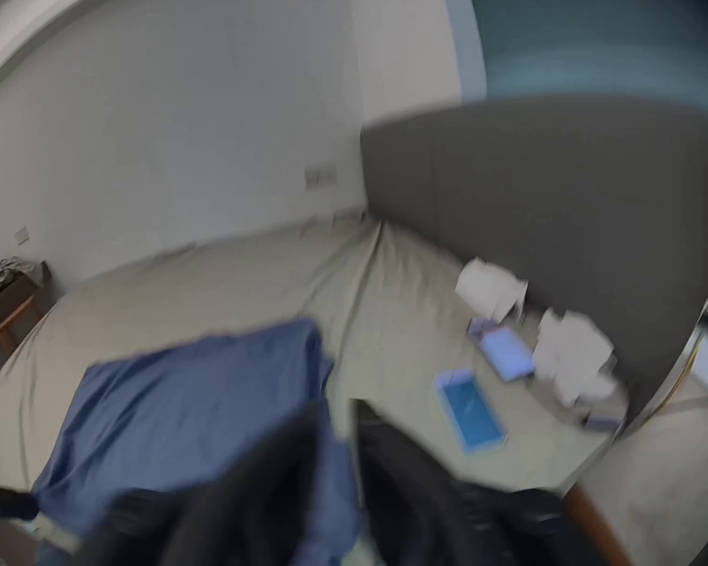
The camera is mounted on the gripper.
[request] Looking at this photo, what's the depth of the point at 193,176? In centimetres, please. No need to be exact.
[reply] 117 centimetres.
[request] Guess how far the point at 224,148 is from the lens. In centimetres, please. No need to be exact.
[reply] 116 centimetres.
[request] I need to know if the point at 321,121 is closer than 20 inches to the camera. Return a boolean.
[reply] False
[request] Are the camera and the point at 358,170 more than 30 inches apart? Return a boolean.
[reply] True
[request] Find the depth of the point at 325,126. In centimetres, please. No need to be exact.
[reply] 127 centimetres.
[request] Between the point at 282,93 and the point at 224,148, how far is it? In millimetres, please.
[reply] 420 millimetres.
